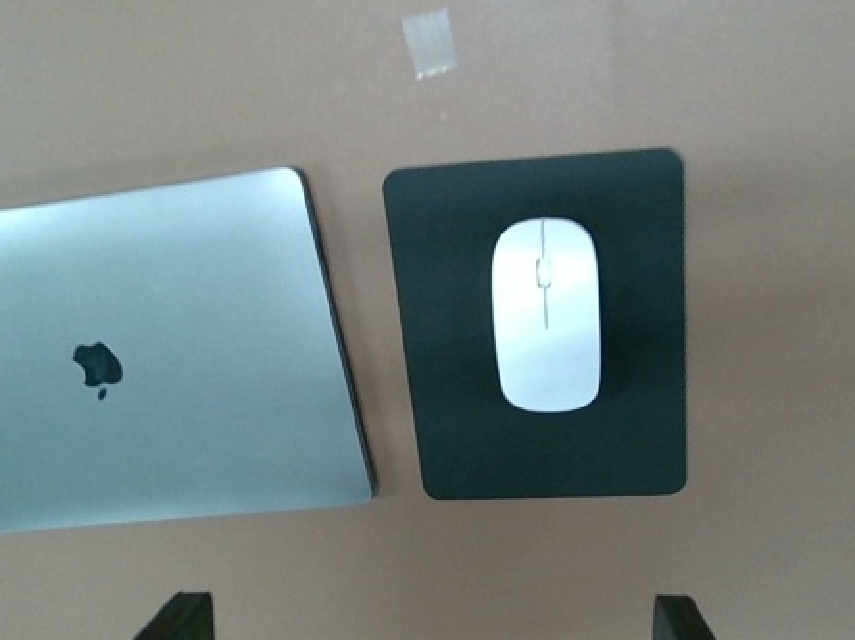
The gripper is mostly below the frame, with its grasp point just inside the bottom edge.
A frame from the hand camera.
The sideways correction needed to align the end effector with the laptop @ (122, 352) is 8.3 in to the left.
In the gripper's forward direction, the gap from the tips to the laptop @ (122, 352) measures 11.4 in.
